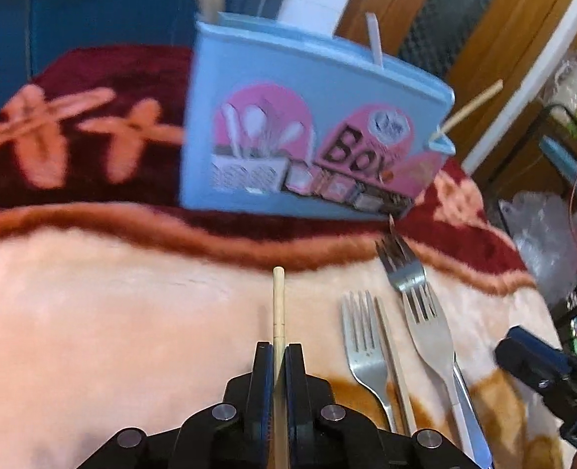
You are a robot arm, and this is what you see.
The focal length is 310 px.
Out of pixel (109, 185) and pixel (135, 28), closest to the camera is pixel (109, 185).
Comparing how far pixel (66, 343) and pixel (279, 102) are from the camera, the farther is pixel (279, 102).
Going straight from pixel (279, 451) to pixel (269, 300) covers 79 millimetres.
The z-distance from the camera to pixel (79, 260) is 133 millimetres.
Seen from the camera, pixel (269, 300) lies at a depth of 158 millimetres.
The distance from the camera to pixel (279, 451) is 95 millimetres.
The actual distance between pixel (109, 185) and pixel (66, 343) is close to 109 millimetres.
